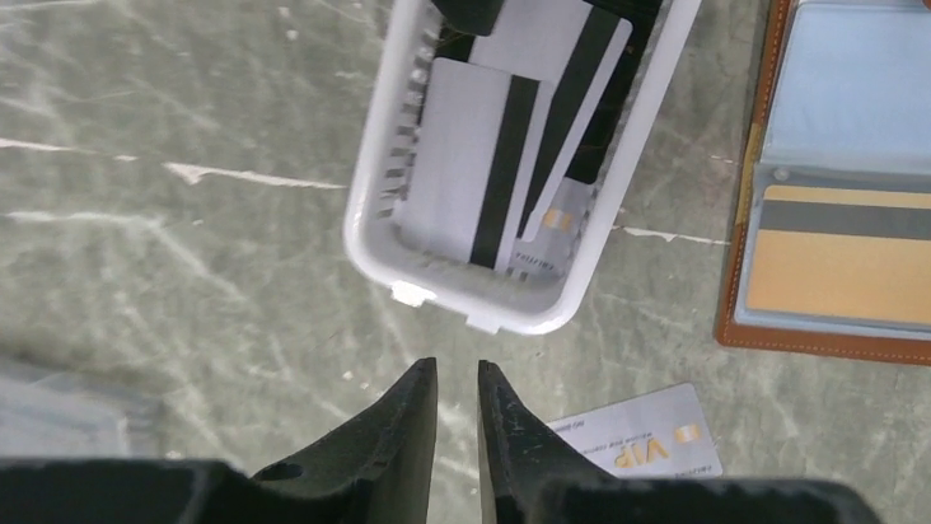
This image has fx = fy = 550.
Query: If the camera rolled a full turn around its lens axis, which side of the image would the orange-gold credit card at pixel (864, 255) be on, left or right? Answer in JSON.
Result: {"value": "right"}
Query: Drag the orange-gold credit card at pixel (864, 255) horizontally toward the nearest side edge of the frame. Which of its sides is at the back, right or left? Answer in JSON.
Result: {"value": "left"}
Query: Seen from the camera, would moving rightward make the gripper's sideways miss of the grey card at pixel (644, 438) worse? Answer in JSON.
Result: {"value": "no"}
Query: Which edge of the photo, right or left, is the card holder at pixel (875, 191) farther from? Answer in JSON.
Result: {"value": "left"}
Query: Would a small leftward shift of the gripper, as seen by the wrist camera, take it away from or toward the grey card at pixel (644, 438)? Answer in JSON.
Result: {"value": "away from"}
